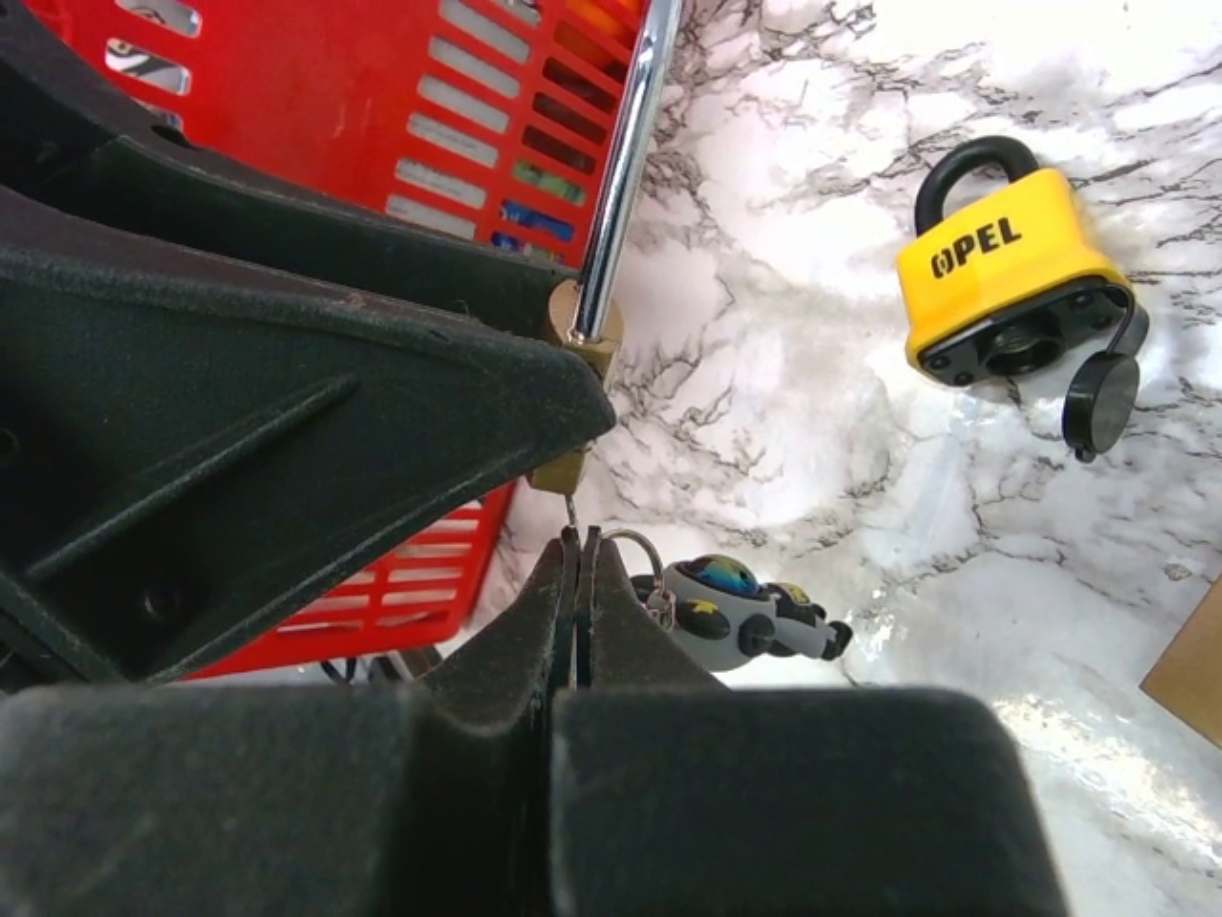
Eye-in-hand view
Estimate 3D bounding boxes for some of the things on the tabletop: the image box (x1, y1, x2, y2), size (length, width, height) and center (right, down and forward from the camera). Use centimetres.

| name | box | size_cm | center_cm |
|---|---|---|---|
| yellow padlock | [897, 136, 1149, 462] | [9.4, 4.6, 3.1] | [10.1, -4.2, 18.6] |

